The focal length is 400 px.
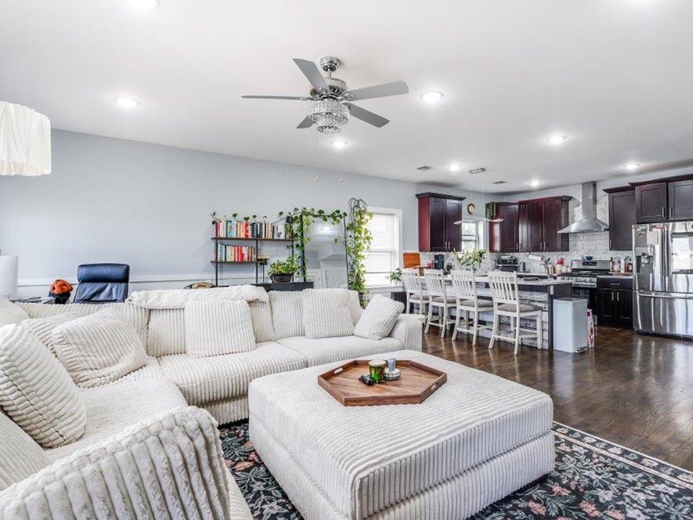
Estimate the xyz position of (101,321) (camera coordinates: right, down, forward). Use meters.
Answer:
(-1.55, 0.39, 2.71)

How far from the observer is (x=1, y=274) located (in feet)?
10.5

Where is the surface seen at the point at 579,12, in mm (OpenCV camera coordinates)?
(1368, -1447, 2163)

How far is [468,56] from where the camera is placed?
273cm

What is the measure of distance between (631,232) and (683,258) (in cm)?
99

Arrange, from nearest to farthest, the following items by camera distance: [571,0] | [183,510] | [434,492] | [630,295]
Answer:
[183,510] < [434,492] < [571,0] < [630,295]

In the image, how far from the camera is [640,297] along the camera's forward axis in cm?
562

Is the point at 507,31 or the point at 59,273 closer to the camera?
the point at 507,31

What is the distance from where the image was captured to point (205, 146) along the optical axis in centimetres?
525

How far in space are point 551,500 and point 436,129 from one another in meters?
3.60

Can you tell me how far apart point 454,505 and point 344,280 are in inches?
197

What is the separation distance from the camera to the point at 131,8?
2374 millimetres

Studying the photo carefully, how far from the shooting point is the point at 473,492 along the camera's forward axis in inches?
68.2

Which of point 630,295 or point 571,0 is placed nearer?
point 571,0

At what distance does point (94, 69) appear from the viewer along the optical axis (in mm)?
3177

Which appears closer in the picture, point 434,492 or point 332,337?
point 434,492

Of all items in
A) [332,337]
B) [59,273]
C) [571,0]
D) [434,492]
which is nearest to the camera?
[434,492]

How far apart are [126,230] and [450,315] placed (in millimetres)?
4874

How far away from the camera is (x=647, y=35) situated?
7.66ft

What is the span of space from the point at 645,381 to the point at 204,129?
5.19 meters

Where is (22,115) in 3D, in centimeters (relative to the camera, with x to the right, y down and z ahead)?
(-148, -67, 197)

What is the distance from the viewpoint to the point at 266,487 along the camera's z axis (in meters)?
2.12

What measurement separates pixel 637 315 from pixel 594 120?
3453mm
